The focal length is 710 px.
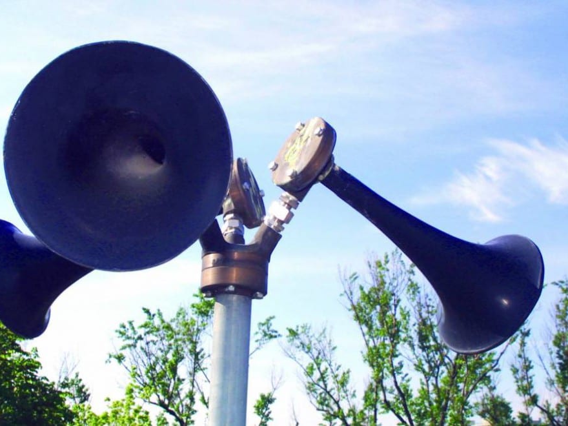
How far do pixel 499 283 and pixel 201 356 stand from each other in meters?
17.6

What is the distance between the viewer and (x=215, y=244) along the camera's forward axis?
12.2ft

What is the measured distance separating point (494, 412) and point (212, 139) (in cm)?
1964

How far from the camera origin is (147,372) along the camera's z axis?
20.5 metres

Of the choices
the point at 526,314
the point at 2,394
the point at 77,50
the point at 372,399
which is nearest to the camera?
the point at 77,50

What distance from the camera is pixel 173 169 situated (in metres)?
3.42

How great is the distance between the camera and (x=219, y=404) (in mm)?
3422

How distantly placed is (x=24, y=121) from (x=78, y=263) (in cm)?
68

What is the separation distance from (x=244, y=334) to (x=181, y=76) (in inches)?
51.8

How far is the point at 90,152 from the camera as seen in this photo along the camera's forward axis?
3.43m

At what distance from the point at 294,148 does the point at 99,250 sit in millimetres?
1279

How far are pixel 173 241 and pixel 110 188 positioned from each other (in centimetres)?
50

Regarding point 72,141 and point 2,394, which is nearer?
point 72,141

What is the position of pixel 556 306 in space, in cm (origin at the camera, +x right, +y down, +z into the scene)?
(798, 275, 2095)

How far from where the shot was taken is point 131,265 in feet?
10.0

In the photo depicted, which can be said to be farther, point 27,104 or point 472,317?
point 472,317

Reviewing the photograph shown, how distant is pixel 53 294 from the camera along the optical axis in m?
4.04

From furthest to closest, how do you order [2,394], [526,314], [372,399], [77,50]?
[372,399] > [2,394] > [526,314] > [77,50]

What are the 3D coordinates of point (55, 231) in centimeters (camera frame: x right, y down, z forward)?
(-100, 8, 312)

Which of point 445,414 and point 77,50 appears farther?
point 445,414

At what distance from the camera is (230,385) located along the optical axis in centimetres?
346

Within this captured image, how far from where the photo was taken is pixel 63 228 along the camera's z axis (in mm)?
3153

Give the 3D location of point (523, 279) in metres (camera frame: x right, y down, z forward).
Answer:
(1.34, 0.37, 4.00)
